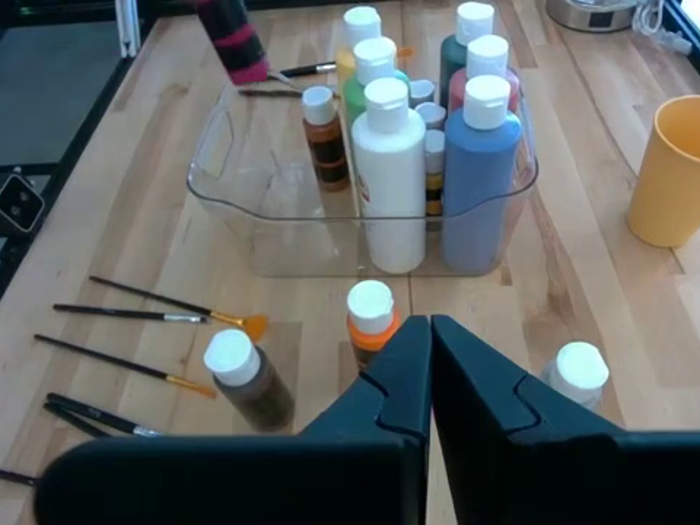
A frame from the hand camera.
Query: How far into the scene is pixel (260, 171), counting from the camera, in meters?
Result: ~0.507m
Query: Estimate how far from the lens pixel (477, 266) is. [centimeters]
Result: ~38.3cm
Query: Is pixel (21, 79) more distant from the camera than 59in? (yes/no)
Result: Yes
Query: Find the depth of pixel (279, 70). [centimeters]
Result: ~61.8cm
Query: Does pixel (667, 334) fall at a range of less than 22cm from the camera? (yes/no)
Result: No
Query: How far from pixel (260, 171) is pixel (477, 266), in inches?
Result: ~10.0in
